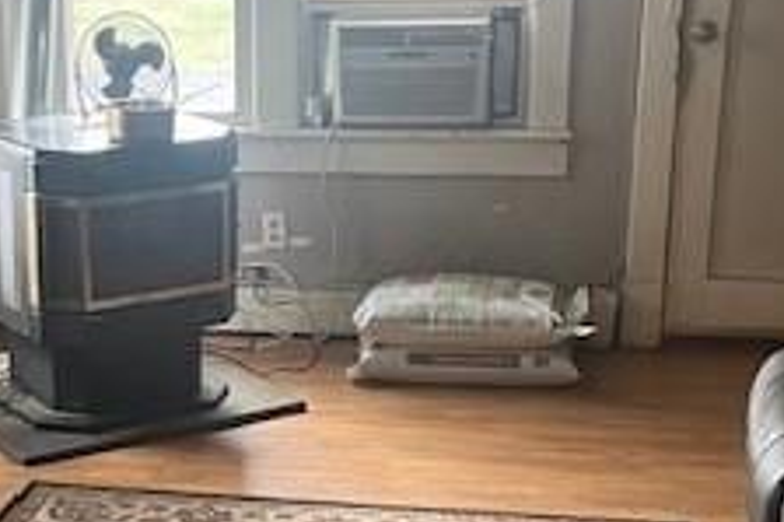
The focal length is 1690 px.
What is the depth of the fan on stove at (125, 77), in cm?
436.7
